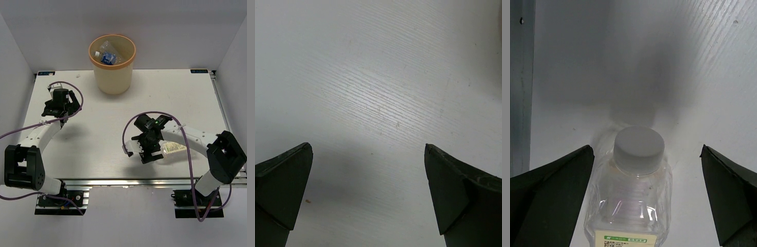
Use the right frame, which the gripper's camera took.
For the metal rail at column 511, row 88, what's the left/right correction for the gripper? Left 11.9 centimeters.
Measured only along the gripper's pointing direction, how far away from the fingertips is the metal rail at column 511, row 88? Approx. 5.2 centimeters.
